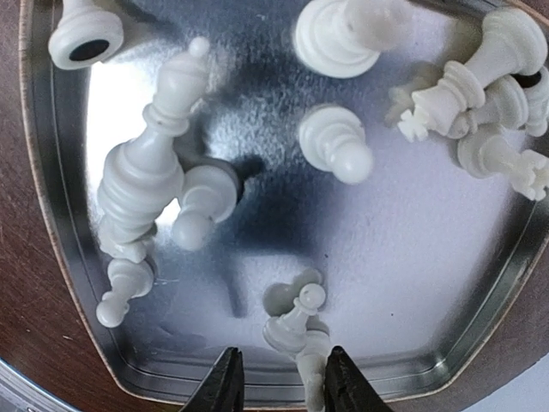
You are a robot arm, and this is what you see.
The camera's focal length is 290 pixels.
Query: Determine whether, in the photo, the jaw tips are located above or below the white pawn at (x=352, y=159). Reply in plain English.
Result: In the photo, the jaw tips are below the white pawn at (x=352, y=159).
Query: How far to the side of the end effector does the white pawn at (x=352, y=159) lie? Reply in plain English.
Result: The lateral move that lines the hand up with the white pawn at (x=352, y=159) is 0.011 m to the right.
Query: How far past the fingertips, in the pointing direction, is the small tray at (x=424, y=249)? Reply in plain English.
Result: The along-axis distance from the fingertips to the small tray at (x=424, y=249) works out to 0.013 m.
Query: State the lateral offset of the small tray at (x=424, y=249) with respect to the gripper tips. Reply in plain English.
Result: The lateral move that lines the hand up with the small tray at (x=424, y=249) is 0.047 m to the right.
